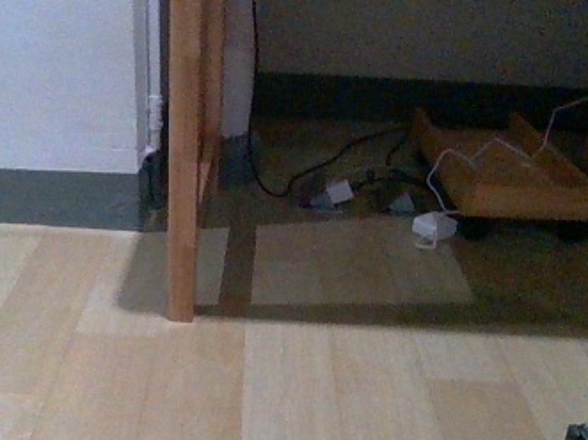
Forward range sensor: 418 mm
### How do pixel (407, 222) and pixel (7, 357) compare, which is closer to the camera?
pixel (7, 357)

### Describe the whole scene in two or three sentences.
The view looks across a pale wood-patterned floor towards the space under a piece of wooden furniture, with one of its legs standing left of centre. In the shadow behind it are black and white cables, pale plug-like pieces and a low wooden tray-like object on the right. The walls have a dark skirting along the bottom.

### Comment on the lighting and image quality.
The image is grainy and slightly soft, with a bright foreground and deep shadow under the furniture.

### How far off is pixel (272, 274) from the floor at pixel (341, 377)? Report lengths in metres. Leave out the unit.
0.280

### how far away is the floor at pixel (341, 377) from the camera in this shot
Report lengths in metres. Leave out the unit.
0.936

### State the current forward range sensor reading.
418 mm

